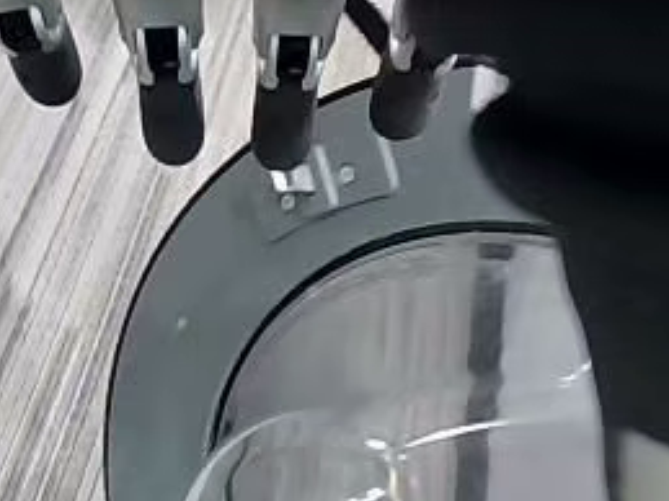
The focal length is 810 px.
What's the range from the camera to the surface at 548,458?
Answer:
30 cm.
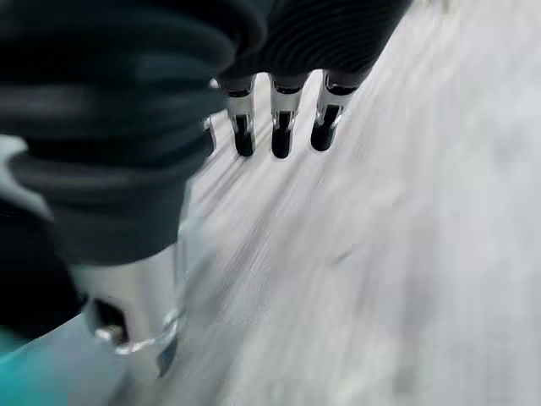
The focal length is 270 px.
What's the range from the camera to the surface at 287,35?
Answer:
8 cm.
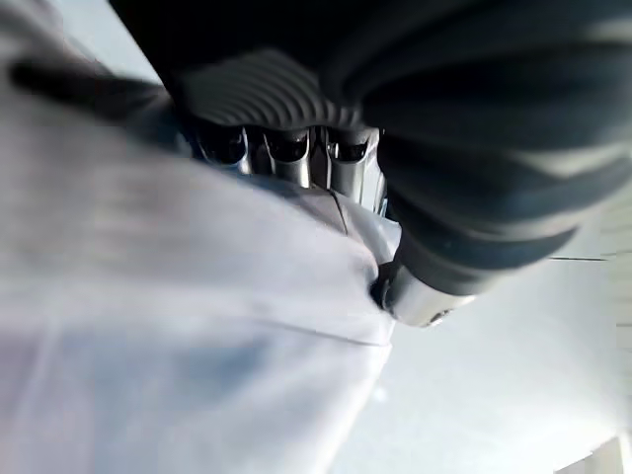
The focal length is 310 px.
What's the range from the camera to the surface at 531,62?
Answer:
4 cm.
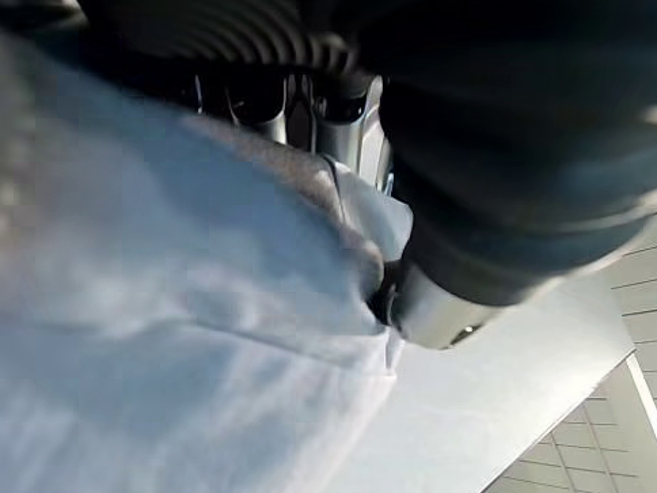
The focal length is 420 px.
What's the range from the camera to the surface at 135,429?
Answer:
12 cm.
